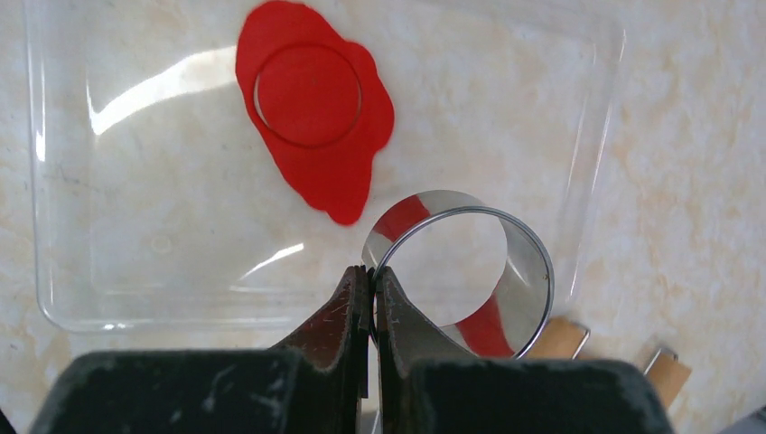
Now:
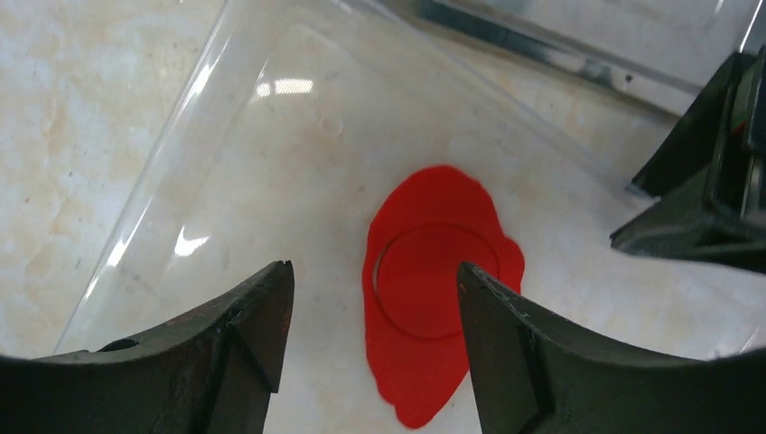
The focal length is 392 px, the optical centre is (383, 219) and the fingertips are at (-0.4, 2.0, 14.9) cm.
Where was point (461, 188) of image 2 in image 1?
[291, 13]
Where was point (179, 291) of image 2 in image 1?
[116, 181]
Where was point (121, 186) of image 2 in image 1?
[24, 110]
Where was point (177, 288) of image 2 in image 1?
[113, 180]
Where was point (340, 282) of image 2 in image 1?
[236, 128]
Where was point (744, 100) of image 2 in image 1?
out of view
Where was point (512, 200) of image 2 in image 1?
[339, 9]
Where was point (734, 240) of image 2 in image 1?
out of view
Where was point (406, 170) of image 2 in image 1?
[242, 14]
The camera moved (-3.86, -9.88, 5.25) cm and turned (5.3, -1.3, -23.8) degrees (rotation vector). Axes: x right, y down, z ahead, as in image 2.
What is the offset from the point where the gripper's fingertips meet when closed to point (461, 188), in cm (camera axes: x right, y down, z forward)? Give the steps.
In image 1: (291, 13)
Lens distortion: small
With the camera's turn undone = (291, 13) rotated by (-5.3, 1.3, 23.8) degrees = (383, 40)
Shift in y = 40 - 188 = -148 px
Pixels from centre = 40 - 219 = -179 px
Depth = (focal length * move down - pixels from centre * move ahead) / shift = (392 * (-9.88) - (-179) * 5.25) / (-148) = (-3872.96 - (-939.75)) / (-148) = -2933.21 / (-148) = 19.8 cm
Right of the camera = (x - centre x) * depth / focal length = (461 - 383) * 19.8 / 392 = 3.9 cm
Down from the camera = (y - centre y) * depth / focal length = (188 - 219) * 19.8 / 392 = -1.6 cm
Offset = (right, down, depth) - fingertips = (3.9, -1.6, 19.8) - (-0.4, 2.0, 14.9) = (4.3, -3.6, 4.9) cm
Between the fingers? no
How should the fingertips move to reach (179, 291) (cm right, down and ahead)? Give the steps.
In image 1: (116, 181)
Lens distortion: small
With the camera's turn undone = (116, 181) rotated by (-5.3, 1.3, 23.8) degrees = (162, 117)
Shift in y = 117 - 291 = -174 px
Pixels from centre = 117 - 219 = -102 px
Depth = (focal length * move down - pixels from centre * move ahead) / shift = (392 * (-9.88) - (-102) * 5.25) / (-174) = (-3872.96 - (-535.5)) / (-174) = -3337.46 / (-174) = 19.2 cm
Right of the camera = (x - centre x) * depth / focal length = (179 - 383) * 19.2 / 392 = -10.0 cm
Down from the camera = (y - centre y) * depth / focal length = (291 - 219) * 19.2 / 392 = 3.5 cm
Offset = (right, down, depth) - fingertips = (-10.0, 3.5, 19.2) - (-0.4, 2.0, 14.9) = (-9.6, 1.5, 4.3) cm
Between the fingers? no
